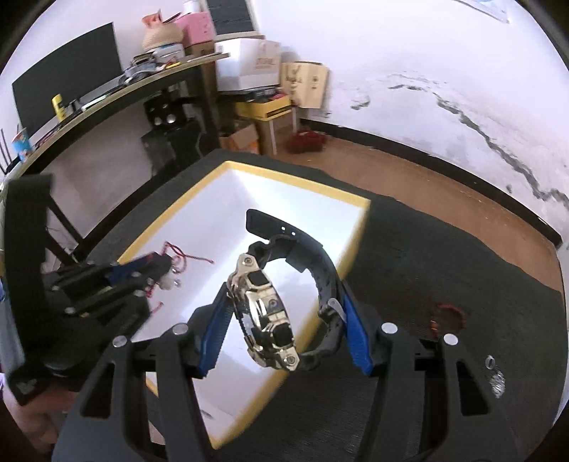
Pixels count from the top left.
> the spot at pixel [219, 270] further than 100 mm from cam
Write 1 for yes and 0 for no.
1
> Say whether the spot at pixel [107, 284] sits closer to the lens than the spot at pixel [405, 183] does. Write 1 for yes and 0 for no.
1
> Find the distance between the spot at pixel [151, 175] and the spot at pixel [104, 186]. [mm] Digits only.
347
